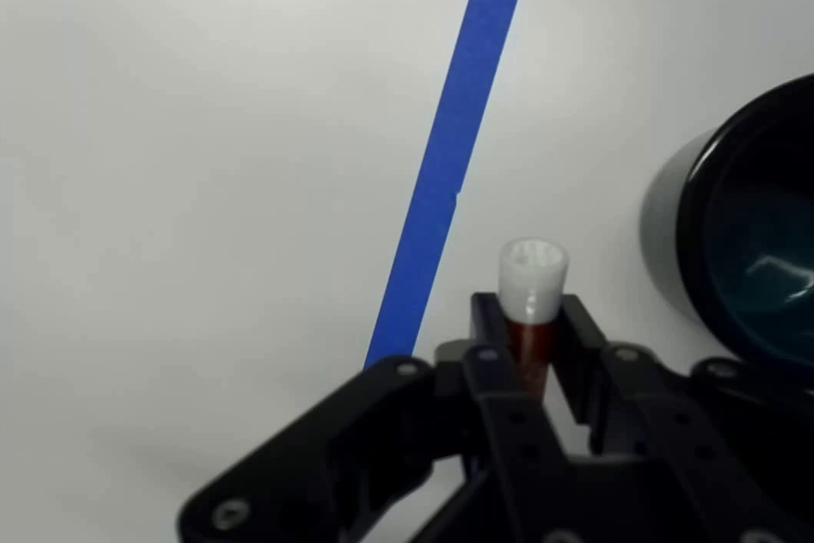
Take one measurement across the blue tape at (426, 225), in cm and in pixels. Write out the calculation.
Actual size ≈ 2.3 cm
Edges: (419, 172), (461, 185)
Size in the image = √((461 − 419)² + (185 − 172)²) = 44 px
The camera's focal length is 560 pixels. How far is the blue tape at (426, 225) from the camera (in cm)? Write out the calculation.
Depth = focal length × actual size / size in the image = 560 × 2.3 / 44 = 29.3 cm
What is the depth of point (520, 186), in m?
0.28
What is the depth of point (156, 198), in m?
0.32
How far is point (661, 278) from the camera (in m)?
0.25
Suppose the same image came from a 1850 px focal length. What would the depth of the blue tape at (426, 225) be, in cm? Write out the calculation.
Depth = focal length × actual size / size in the image = 1850 × 2.3 / 44 = 96.7 cm
